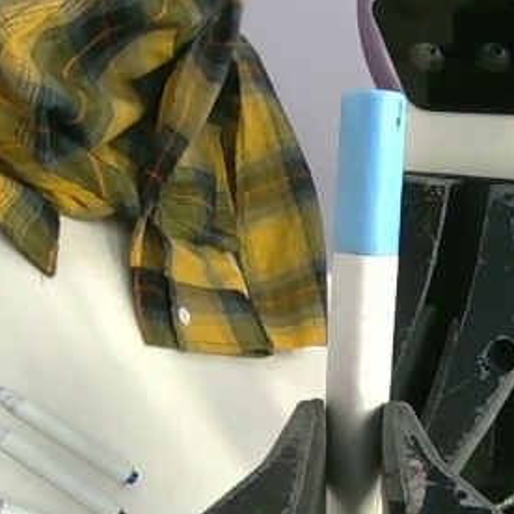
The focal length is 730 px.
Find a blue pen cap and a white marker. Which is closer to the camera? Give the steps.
Blue pen cap: at (369, 112), depth ≈ 12.9 cm
White marker: at (60, 432), depth ≈ 36.0 cm
Depths: 12.9 < 36.0
Closer: blue pen cap
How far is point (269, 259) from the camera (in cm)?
60.1
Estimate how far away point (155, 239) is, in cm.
49.6
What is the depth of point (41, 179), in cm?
42.1
